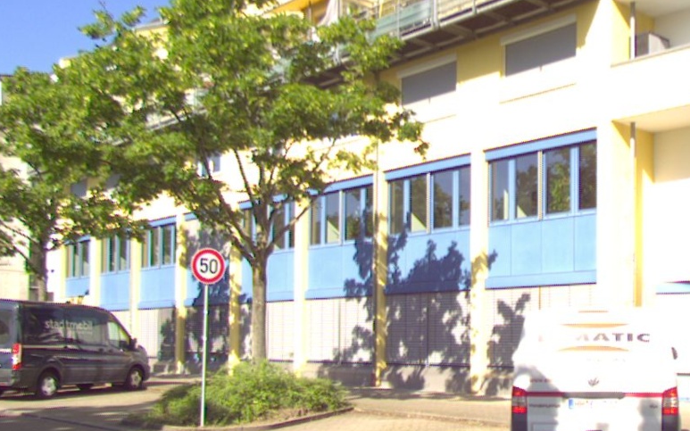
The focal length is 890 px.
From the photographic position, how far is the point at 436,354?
934 inches

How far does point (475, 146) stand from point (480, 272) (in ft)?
10.4

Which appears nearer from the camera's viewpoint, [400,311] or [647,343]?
[647,343]

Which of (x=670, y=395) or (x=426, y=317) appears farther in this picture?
(x=426, y=317)

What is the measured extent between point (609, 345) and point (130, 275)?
104 ft

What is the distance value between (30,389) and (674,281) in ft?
58.1

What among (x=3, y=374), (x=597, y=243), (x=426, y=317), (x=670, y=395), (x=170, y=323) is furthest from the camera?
(x=170, y=323)

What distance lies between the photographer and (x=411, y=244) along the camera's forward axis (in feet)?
82.0

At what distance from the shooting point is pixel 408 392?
23.1 m

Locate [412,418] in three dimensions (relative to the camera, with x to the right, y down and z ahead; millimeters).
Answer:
(1307, 3809, 16904)

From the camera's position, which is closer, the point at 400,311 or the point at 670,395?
the point at 670,395

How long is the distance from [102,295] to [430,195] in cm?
2159

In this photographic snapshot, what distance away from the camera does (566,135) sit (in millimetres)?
20812

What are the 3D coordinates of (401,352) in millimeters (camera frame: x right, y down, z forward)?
(1580, 3731, 24804)

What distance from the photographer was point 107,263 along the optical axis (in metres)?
41.1

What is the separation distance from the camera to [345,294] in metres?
27.1

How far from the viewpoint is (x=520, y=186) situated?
24.1 meters

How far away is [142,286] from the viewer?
38.1 m

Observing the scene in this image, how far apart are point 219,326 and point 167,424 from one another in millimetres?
17074

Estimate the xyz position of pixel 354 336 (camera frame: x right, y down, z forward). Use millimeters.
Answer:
(326, 3523, 26612)

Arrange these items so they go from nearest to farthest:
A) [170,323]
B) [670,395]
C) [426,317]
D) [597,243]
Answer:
[670,395] < [597,243] < [426,317] < [170,323]

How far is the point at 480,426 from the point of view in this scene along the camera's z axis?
15.4 metres

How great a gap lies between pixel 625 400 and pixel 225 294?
2517 centimetres
